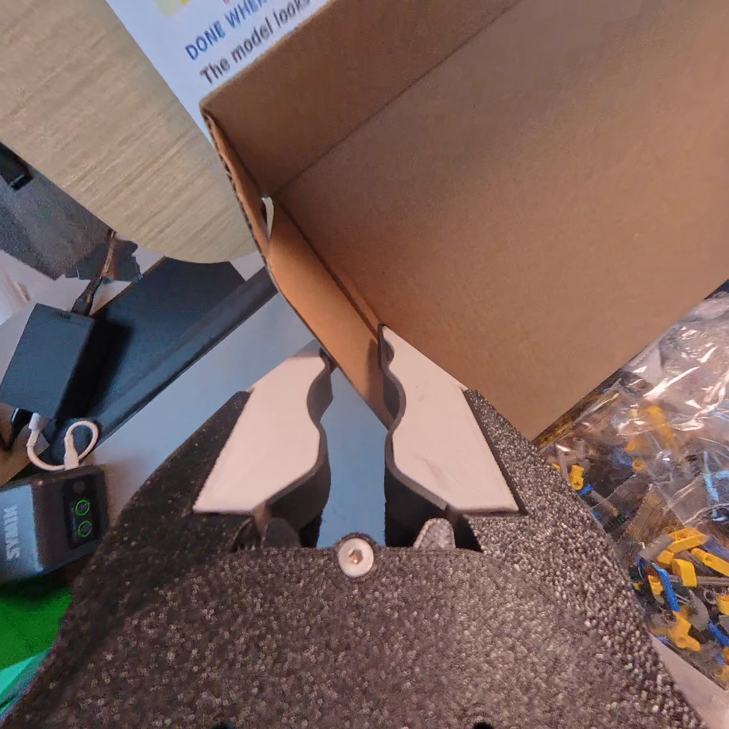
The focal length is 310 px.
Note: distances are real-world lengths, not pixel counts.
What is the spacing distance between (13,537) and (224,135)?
0.334 m

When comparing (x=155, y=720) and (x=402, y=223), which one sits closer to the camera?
(x=155, y=720)

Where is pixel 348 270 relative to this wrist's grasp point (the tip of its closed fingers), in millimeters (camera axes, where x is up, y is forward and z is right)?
(35, 8, -8)

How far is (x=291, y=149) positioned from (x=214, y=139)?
0.045 metres

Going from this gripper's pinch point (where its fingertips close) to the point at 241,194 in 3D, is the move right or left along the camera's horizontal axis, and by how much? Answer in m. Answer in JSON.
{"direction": "left", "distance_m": 0.038}

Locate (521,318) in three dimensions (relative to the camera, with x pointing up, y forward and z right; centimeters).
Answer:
(2.8, 18.6, 9.5)

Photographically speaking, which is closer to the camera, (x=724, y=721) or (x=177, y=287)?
(x=724, y=721)

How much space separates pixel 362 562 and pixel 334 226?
14.6 cm

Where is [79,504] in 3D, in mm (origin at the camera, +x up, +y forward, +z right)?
(-122, 267, -249)

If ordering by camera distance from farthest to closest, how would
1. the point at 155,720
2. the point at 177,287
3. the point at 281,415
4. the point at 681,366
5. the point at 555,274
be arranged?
1. the point at 177,287
2. the point at 681,366
3. the point at 555,274
4. the point at 281,415
5. the point at 155,720

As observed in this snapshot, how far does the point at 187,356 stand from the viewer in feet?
1.023

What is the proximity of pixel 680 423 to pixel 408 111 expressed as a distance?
0.271m

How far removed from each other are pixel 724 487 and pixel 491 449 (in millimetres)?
257

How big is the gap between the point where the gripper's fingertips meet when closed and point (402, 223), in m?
0.063

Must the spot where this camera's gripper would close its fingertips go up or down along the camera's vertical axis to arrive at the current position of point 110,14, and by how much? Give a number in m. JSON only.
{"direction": "up", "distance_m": 0.089}

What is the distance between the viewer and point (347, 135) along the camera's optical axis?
0.468 feet

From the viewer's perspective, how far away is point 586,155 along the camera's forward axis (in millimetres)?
168

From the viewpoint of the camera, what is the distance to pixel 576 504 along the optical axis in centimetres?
6.5

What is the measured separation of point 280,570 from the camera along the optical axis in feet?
0.165

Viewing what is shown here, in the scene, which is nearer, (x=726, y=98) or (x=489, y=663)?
(x=489, y=663)

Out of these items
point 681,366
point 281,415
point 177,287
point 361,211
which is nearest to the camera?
point 281,415

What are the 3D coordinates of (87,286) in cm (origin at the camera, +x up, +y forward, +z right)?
(8.2, 31.8, -28.8)

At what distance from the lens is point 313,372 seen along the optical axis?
0.105 m

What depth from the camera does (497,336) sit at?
186mm

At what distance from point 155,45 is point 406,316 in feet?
0.457

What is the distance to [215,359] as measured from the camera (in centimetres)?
31.0

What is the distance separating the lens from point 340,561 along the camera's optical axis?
0.052m
